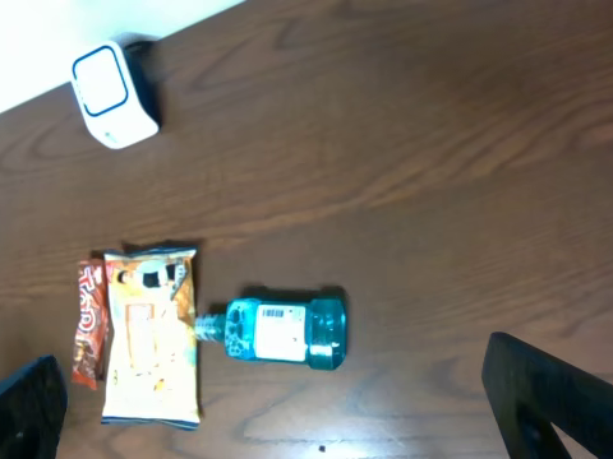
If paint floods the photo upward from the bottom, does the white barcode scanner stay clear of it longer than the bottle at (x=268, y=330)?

Yes.

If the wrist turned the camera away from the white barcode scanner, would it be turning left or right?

Right.

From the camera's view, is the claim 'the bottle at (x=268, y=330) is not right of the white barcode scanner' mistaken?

Yes.

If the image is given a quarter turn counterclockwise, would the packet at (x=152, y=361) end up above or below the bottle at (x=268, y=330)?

Below.

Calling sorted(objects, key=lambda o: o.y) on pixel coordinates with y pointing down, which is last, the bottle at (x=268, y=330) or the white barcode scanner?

The bottle.

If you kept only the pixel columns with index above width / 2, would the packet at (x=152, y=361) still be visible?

No.

